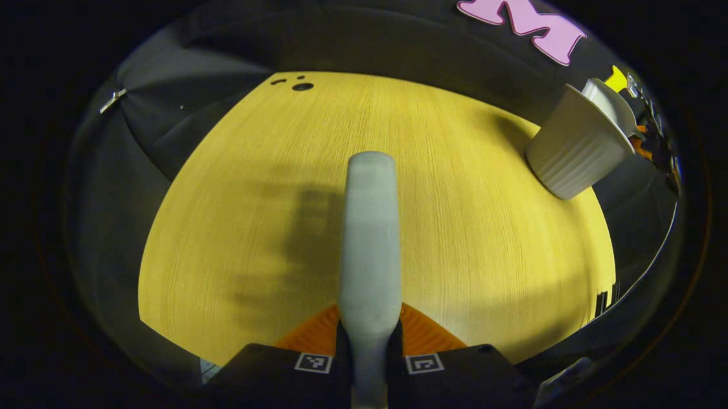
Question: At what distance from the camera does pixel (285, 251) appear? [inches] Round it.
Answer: I'd estimate 9 in.

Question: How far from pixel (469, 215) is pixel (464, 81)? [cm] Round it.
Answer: Best guess: 50 cm.

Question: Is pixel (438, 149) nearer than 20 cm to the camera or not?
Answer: no

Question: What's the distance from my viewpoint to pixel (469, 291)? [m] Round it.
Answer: Close to 0.22 m.

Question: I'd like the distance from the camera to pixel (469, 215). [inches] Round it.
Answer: 11 in.

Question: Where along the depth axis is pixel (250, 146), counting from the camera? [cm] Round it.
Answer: The depth is 32 cm.

